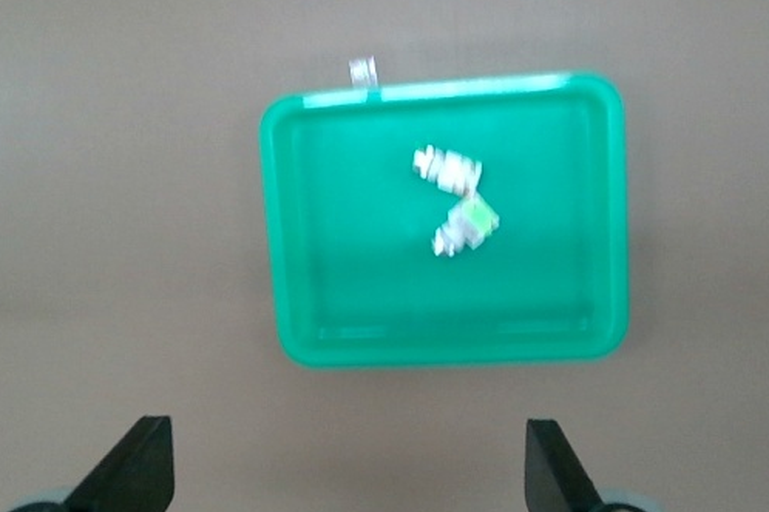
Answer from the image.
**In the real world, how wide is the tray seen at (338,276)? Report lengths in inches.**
13.2

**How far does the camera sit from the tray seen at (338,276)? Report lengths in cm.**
60.0

